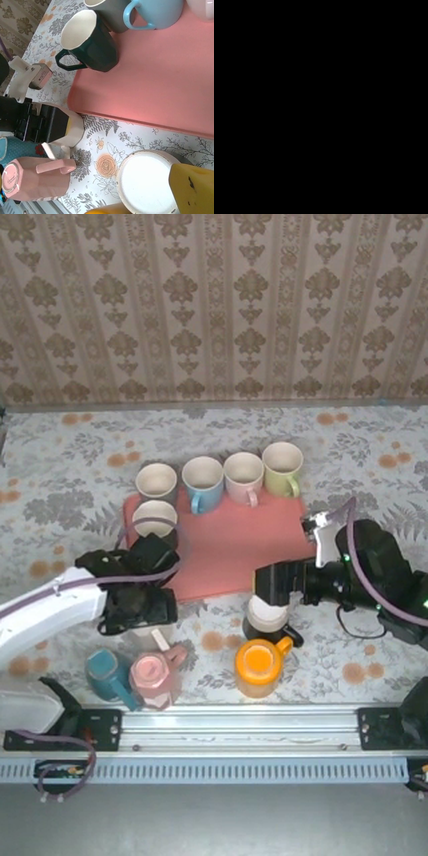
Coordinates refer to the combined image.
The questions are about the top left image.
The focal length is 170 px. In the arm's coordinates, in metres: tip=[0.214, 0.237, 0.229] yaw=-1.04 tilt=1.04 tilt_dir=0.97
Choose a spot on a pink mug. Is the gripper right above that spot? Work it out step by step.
Pink mug: at (39, 178)
Spot straight below the gripper: (150, 181)
Error right in the image ≈ -0.194 m
Error up in the image ≈ 0.014 m
Image right, in the arm's axes = (cos(yaw), sin(yaw)) = (cos(-1.04), sin(-1.04)) = (0.506, -0.862)
Image up, in the arm's axes = (-sin(yaw), cos(yaw)) = (0.862, 0.506)
Move = error right × image right + error up × image up = -0.194 × (0.506, -0.862) + 0.014 × (0.862, 0.506) = (-0.086, 0.174) m
New position = tip + move = (0.214, 0.237) + (-0.086, 0.174) = (0.128, 0.411) m
Distance to move = √((-0.086)² + 0.174²) = 0.194 m
Lined up (within 0.02 m)? 0.194 ≥ 0.02, so no
